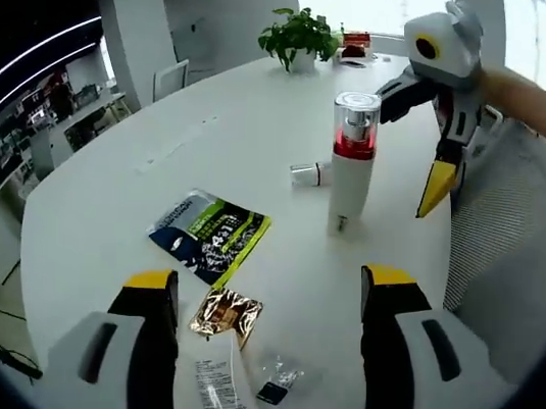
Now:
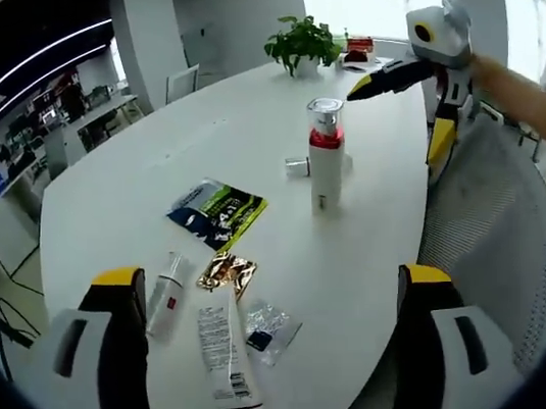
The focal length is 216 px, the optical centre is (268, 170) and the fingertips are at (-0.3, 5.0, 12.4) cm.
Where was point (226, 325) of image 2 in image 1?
[231, 384]
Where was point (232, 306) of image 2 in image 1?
[235, 357]
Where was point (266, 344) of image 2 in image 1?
[281, 398]
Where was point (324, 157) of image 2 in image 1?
[350, 169]
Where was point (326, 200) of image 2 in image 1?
[347, 222]
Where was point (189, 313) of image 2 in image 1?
[184, 365]
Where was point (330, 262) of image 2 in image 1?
[351, 298]
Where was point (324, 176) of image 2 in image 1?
[347, 193]
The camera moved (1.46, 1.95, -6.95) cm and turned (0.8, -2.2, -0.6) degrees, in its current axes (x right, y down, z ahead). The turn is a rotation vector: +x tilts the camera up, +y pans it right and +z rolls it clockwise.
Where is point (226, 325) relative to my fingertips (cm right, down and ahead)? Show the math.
Match in image 1: (231, 384)
Lens distortion: too large to triangulate
Depth by eye ≈ 17.8 cm
Right of the camera ≈ -4.3 cm
Down from the camera ≈ 16.2 cm
From the fingertips = (right, down, depth) - fingertips = (-4.3, 16.2, 17.8) - (-0.3, 5.0, 12.4) = (-4.0, 11.2, 5.4) cm
Between the fingers? no
